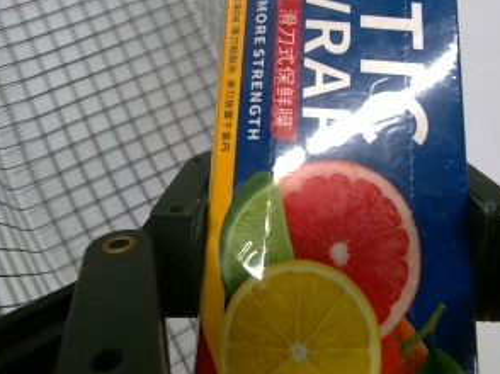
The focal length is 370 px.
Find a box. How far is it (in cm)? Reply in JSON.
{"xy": [339, 286], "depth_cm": 7.2}
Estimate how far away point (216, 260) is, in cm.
7.5
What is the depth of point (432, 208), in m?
0.077
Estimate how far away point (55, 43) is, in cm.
24.5
